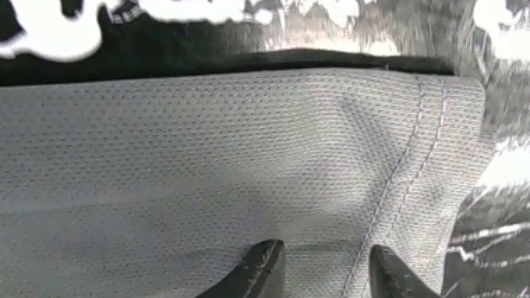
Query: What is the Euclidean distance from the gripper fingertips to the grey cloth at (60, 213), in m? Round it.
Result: 0.07
